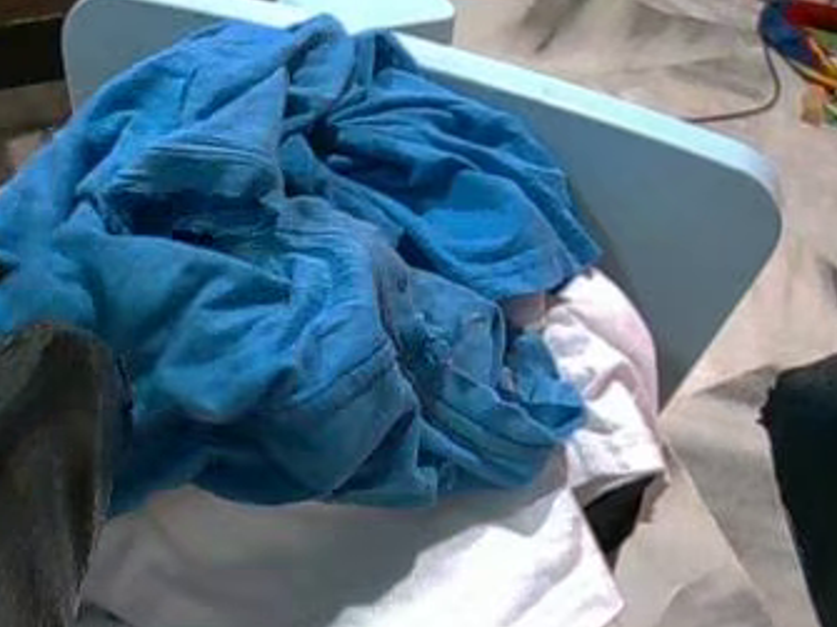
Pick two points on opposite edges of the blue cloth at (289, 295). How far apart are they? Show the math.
Physical size ≈ 21.6 cm
Opposite edges: (56, 136), (541, 468)
Size in the image = √((541 − 56)² + (468 − 136)²) = 588 px
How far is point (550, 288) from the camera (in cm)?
39.6
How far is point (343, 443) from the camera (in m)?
0.31
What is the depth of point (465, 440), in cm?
34.6
